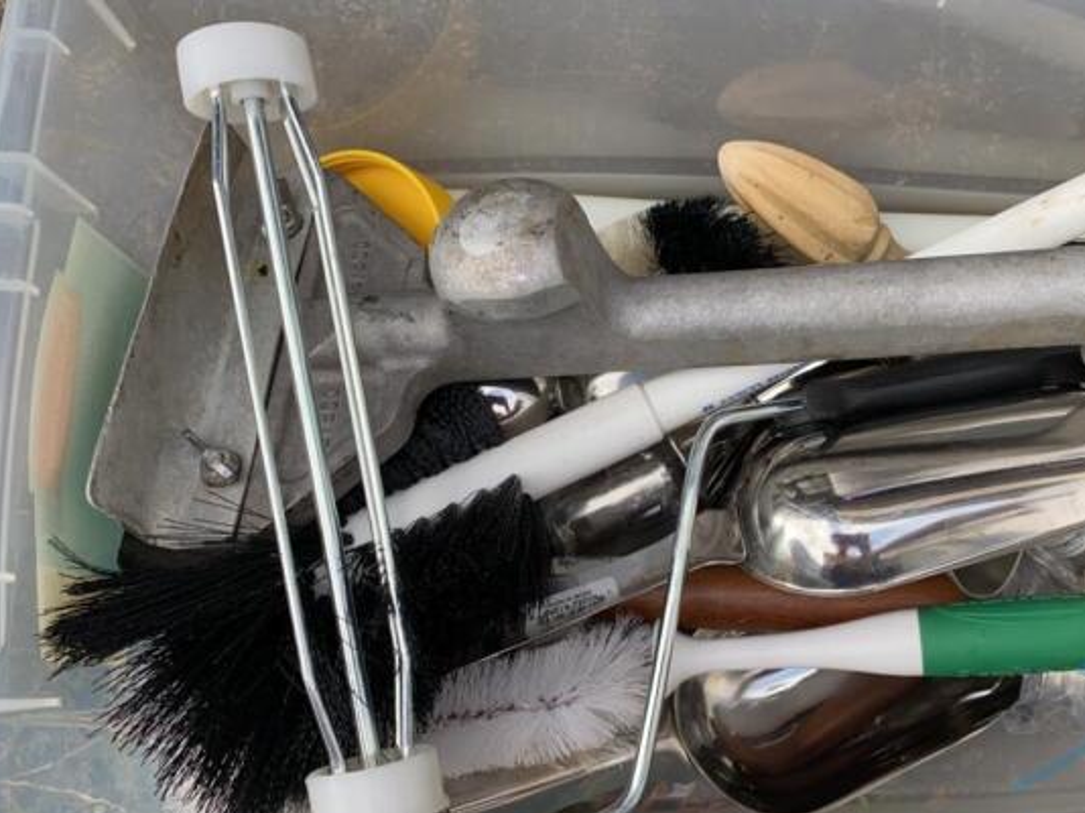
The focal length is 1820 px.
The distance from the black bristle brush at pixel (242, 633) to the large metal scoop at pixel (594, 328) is 16 centimeters.
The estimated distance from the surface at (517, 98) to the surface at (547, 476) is 18 centimeters.
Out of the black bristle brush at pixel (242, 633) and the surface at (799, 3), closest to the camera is the black bristle brush at pixel (242, 633).
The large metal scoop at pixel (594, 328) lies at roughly 66 centimeters from the camera.
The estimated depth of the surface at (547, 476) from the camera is 69 centimeters.
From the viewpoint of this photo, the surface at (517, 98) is 77 centimeters away.
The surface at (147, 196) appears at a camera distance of 73 centimeters.
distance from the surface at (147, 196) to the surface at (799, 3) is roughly 27 centimeters
